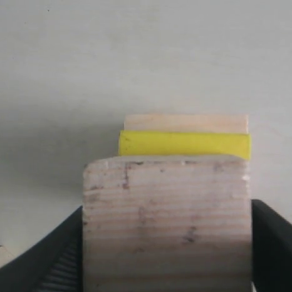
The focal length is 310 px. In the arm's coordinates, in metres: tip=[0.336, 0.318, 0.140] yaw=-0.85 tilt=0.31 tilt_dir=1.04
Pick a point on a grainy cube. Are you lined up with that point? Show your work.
Grainy cube: at (167, 226)
Spot straight below the gripper: (172, 224)
Error right in the picture ≈ 0.000 m
Error up in the picture ≈ 0.009 m
Picture right, in the arm's axes = (cos(yaw), sin(yaw)) = (cos(-0.85), sin(-0.85)) = (0.660, -0.751)
Picture up, in the arm's axes = (-sin(yaw), cos(yaw)) = (0.751, 0.660)
Move = error right × picture right + error up × picture up = 0.000 × (0.660, -0.751) + 0.009 × (0.751, 0.660) = (0.007, 0.006) m
Target = tip + move = (0.336, 0.318) + (0.007, 0.006) = (0.343, 0.324) m
Length of the move = √(0.007² + 0.006²) = 0.009 m
Lined up (within 0.02 m)? 0.009 < 0.02, so yes
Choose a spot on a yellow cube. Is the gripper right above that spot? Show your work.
Yellow cube: at (183, 143)
Spot straight below the gripper: (172, 224)
Error right in the picture ≈ 0.004 m
Error up in the picture ≈ 0.030 m
Picture right, in the arm's axes = (cos(yaw), sin(yaw)) = (cos(-0.85), sin(-0.85)) = (0.660, -0.751)
Picture up, in the arm's axes = (-sin(yaw), cos(yaw)) = (0.751, 0.660)
Move = error right × picture right + error up × picture up = 0.004 × (0.660, -0.751) + 0.030 × (0.751, 0.660) = (0.025, 0.017) m
Target = tip + move = (0.336, 0.318) + (0.025, 0.017) = (0.361, 0.335) m
Length of the move = √(0.025² + 0.017²) = 0.030 m
Lined up (within 0.02 m)? 0.030 ≥ 0.02, so no
